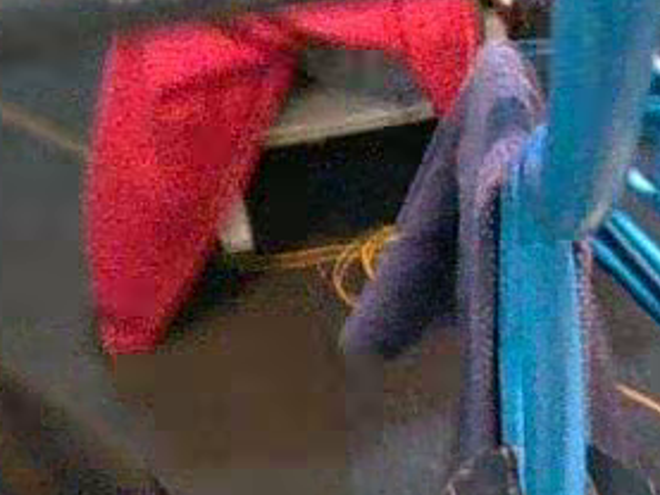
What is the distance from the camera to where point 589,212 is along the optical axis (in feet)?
0.245

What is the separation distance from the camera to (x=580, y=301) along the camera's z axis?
0.081 m

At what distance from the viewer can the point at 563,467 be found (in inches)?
3.14

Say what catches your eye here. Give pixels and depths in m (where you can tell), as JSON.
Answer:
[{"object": "red cloth", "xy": [244, 96], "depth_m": 1.184}, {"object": "blue hanger", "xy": [589, 70]}]

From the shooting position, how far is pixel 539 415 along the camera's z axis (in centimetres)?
8.1

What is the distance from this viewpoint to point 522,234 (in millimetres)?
79

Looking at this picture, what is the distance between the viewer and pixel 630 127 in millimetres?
72
